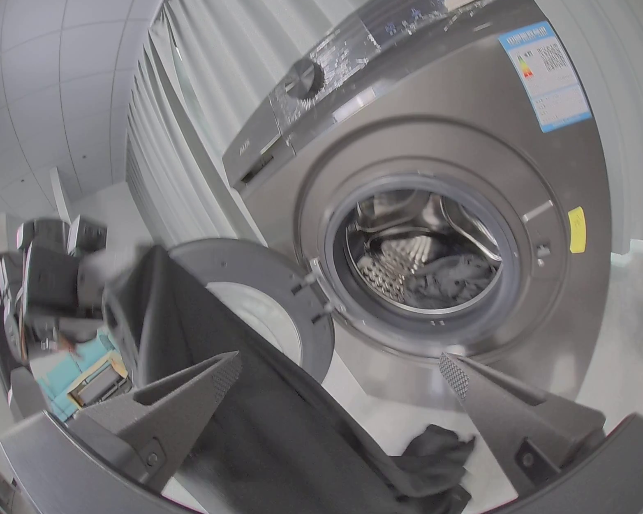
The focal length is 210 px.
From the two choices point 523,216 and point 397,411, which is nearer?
point 523,216

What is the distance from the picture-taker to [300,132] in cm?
29.0

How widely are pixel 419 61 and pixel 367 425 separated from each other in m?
0.83

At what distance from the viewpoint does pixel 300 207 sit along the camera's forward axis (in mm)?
384

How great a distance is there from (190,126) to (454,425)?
6.546 ft

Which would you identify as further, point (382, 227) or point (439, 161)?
point (382, 227)

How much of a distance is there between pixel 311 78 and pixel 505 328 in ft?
1.51

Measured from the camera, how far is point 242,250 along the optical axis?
0.38m

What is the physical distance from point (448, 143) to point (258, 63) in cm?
109.6

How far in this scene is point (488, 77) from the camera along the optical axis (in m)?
0.13

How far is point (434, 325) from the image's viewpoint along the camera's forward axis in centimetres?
38.4

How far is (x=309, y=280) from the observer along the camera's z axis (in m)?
0.43

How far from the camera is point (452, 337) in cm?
33.3

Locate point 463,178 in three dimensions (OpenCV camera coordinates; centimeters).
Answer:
(16.7, -9.3, 21.0)

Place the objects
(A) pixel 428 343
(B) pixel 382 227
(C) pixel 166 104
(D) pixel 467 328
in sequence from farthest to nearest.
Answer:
(C) pixel 166 104
(B) pixel 382 227
(A) pixel 428 343
(D) pixel 467 328

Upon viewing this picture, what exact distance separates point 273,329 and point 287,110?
0.39 m

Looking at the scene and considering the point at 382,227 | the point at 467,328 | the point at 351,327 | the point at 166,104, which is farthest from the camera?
the point at 166,104

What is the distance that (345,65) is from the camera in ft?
0.66

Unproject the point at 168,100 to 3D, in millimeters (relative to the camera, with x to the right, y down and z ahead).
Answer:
(-1098, -1083, 1093)

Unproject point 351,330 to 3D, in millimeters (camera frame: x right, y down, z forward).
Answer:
(69, 172, 483)

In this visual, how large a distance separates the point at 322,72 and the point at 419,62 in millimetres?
127

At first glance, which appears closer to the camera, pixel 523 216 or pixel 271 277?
pixel 523 216

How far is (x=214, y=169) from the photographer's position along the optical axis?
1.32 meters
